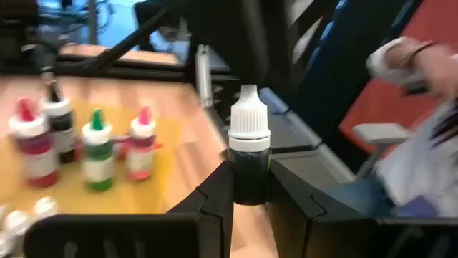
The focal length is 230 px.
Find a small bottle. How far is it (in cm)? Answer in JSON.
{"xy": [248, 131], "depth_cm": 9.1}
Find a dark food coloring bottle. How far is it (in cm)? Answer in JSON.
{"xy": [56, 107], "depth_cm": 27.5}
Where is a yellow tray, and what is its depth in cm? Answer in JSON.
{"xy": [131, 197], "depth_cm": 31.7}
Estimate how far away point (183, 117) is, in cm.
50.6
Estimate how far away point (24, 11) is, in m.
0.401
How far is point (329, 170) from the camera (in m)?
1.981
